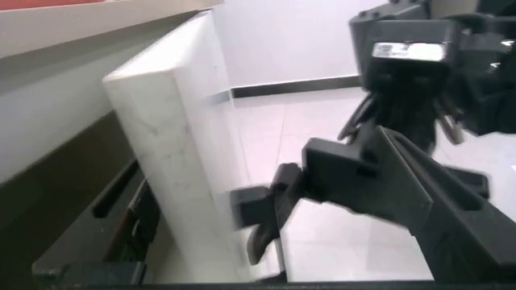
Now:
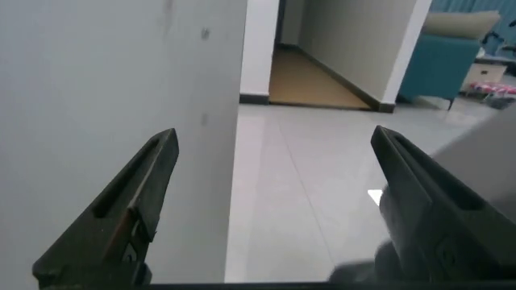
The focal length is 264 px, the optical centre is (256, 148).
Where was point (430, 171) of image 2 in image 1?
on the gripper
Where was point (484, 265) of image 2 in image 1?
on the gripper
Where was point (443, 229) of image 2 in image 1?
on the gripper
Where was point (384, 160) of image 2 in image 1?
on the gripper
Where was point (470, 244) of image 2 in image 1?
on the gripper
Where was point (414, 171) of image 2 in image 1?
on the gripper
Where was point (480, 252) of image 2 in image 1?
on the gripper
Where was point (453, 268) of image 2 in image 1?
on the gripper
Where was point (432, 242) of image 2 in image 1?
on the gripper
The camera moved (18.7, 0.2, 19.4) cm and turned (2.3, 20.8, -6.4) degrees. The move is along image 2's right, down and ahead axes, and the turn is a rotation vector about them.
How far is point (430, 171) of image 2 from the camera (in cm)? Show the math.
Same point in image 1: it moves with the camera, so can't triangulate
Depth ≈ 9.3 cm
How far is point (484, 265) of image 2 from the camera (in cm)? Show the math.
Same point in image 1: it moves with the camera, so can't triangulate
Depth ≈ 6.6 cm
